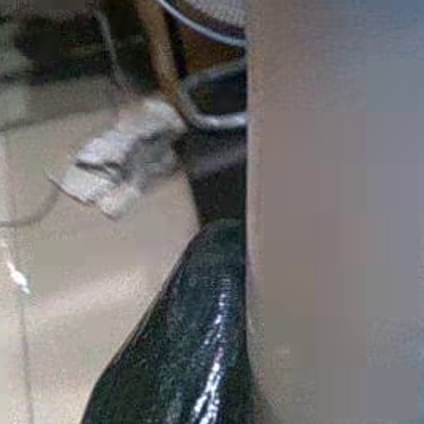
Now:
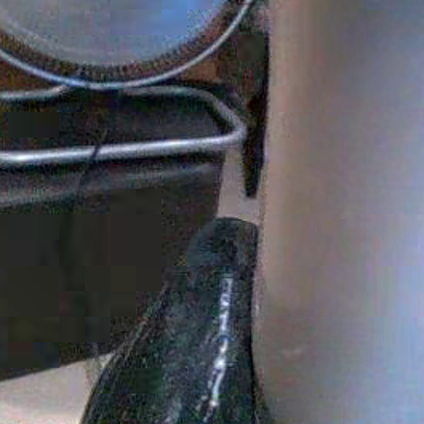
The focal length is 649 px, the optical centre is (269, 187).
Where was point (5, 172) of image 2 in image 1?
[234, 133]
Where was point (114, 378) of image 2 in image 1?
on the gripper
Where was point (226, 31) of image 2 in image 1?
out of view
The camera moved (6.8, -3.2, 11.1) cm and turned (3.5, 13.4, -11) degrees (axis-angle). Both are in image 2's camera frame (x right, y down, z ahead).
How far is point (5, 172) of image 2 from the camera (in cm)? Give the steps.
Match in image 1: (234, 133)
Lens distortion: small
Without the rotation = (234, 133) rotated by (-3.5, -13.4, 11) degrees = (86, 151)
Shift in x = 86 − 5 = 81 px
Pixels from centre = 86 − 269 = -183 px
Depth = (focal length × move right − pixels from centre × move ahead) ÷ shift = (649 × 6.8 − (-183) × 11.1) ÷ 81 = (4413.2 − (-2031.3)) ÷ 81 = 6444.5 ÷ 81 = 79.6 cm
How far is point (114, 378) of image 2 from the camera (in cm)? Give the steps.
Match in image 1: it moves with the camera, so can't triangulate
Estimated depth ≈ 6.0 cm
